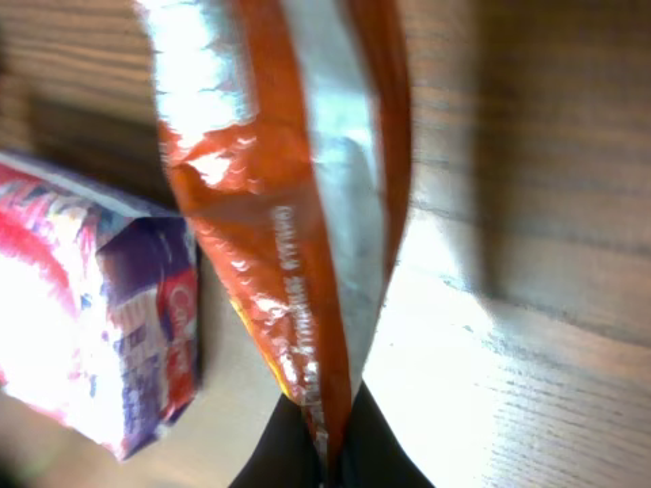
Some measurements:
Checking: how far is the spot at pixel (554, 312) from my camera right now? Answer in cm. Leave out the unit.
14.0

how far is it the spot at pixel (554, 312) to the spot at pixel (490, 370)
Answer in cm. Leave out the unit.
3.4

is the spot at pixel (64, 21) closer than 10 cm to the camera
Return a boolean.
false

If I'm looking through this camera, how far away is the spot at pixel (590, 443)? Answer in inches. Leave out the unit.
5.9

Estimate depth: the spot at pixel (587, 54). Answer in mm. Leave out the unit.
111

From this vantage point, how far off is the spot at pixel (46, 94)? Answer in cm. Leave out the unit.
22.5

